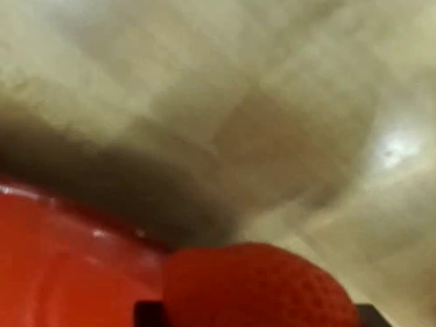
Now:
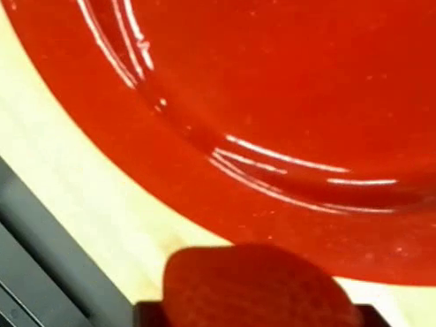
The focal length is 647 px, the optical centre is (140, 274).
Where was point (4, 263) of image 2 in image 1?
out of view
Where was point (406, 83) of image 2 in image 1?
out of view
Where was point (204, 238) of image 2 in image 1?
out of view
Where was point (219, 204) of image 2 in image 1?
out of view
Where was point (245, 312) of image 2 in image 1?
moved
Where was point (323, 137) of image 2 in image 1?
out of view
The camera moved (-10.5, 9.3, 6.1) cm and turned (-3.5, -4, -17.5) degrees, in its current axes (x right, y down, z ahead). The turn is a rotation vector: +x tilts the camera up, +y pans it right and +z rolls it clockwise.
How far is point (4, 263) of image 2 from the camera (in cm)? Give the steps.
Same point in image 1: out of view, so can't triangulate
Estimated depth ~ 269.6 cm
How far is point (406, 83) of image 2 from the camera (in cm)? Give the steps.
Same point in image 1: out of view, so can't triangulate
Estimated depth ~ 23.4 cm
